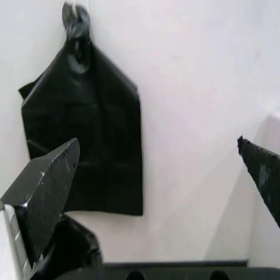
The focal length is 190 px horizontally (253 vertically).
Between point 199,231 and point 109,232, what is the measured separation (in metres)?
0.28

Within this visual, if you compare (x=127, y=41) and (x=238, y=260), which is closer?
(x=127, y=41)

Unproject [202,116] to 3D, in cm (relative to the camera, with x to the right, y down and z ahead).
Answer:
(16.9, -4.8, 51.5)

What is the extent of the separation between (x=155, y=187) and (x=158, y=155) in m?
0.08

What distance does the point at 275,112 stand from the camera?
0.51 metres

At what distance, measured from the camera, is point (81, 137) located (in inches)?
19.43

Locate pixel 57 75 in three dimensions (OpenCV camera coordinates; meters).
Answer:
(-0.204, -0.118, 0.463)

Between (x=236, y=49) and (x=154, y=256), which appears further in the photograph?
(x=154, y=256)

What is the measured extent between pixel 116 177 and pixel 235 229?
399 mm

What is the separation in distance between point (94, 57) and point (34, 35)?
16.2 cm

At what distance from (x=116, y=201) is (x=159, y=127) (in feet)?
0.63

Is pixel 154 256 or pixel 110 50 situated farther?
pixel 154 256

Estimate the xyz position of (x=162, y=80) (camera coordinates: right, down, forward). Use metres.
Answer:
(0.058, -0.116, 0.494)

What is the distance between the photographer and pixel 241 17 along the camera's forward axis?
46.3 cm

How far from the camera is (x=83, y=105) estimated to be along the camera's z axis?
18.76 inches

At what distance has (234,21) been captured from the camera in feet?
1.53

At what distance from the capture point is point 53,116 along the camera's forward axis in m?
0.48

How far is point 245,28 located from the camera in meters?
0.47

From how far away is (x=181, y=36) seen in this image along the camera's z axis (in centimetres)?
47.2

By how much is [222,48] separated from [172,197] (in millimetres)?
333

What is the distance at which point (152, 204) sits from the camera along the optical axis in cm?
57.1
